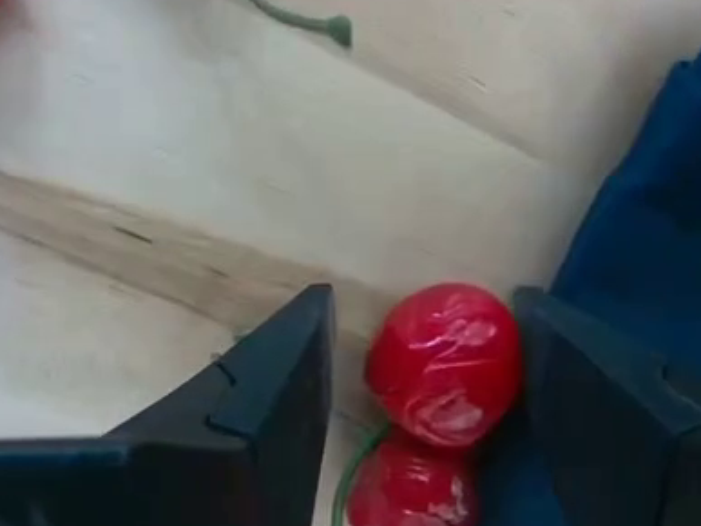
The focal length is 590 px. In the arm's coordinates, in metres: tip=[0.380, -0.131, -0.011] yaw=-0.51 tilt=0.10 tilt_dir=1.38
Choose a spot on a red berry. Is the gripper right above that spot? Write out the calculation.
Red berry: pixel (442, 361)
Going straight down, the gripper lands at: (438, 309)
Offset right in the picture ~ 0.000 m
Offset up in the picture ~ -0.002 m
Picture right, in the arm's axes = (cos(yaw), sin(yaw)) = (cos(-0.51), sin(-0.51)) = (0.873, -0.488)
Picture up, in the arm's axes = (-sin(yaw), cos(yaw)) = (0.488, 0.873)
Move = offset right * picture right + offset up * picture up = 0.000 * (0.873, -0.488) + (-0.002) * (0.488, 0.873) = (-0.001, -0.002) m
New position = tip + move = (0.380, -0.131) + (-0.001, -0.002) = (0.379, -0.133) m
Distance to move = sqrt((-0.001)**2 + (-0.002)**2) = 0.002 m
Lined up (within 0.02 m)? 0.002 < 0.02, so yes
